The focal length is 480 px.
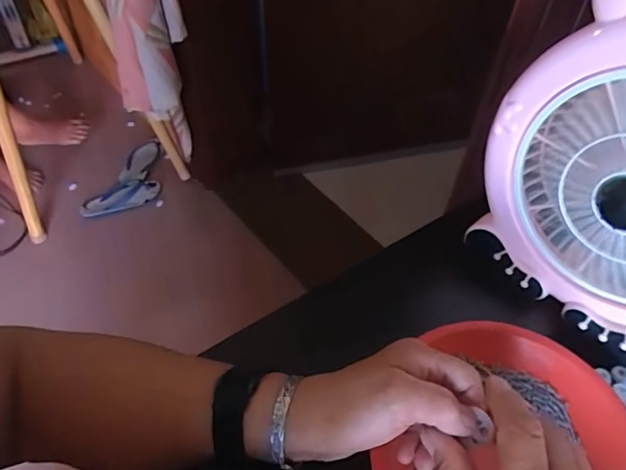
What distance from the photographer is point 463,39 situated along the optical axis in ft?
4.765

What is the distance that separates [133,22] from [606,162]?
1.050 m

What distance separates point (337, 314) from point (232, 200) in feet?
4.023

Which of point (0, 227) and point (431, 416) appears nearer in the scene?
point (431, 416)

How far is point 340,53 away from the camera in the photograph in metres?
1.475

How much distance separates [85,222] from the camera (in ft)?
4.872

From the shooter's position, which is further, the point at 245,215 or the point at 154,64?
the point at 245,215

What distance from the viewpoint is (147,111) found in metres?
1.313

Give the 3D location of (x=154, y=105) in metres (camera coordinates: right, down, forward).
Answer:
(-0.397, -0.326, 1.236)

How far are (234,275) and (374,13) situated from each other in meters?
0.894

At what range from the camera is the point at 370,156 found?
5.532ft

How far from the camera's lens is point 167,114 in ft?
4.274

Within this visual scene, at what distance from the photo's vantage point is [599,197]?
34.6 centimetres

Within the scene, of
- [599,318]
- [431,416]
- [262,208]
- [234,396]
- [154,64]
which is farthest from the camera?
[262,208]

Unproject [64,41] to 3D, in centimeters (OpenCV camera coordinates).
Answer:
(-99.6, -77.6, 199.1)

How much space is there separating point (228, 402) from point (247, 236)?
1286 millimetres

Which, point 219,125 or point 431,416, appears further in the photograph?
point 219,125

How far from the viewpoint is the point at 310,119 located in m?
1.579

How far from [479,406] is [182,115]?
1.236 meters

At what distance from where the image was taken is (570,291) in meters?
0.408

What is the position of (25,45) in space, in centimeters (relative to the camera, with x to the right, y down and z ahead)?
(-110.3, -73.0, 191.5)

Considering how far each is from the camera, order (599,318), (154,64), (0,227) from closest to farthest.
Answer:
(599,318) < (154,64) < (0,227)

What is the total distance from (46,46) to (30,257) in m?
1.004
